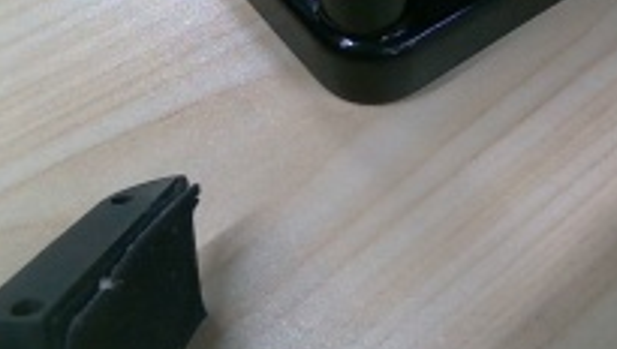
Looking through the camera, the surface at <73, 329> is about 6.5 centimeters away.
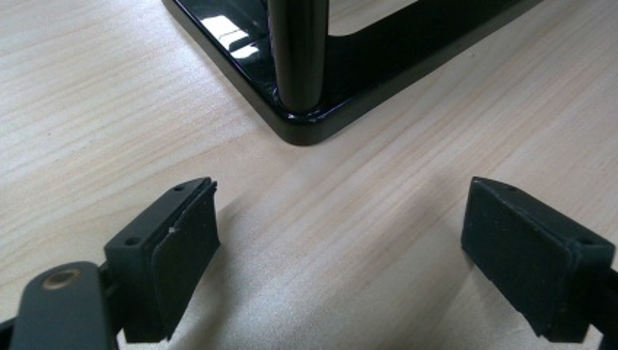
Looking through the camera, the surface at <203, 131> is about 12.3 centimeters away.
